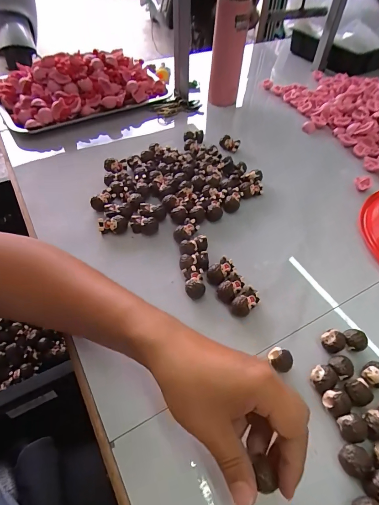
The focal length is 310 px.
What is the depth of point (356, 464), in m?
0.264
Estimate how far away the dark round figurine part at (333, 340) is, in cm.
34.3
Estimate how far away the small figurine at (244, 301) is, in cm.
37.1
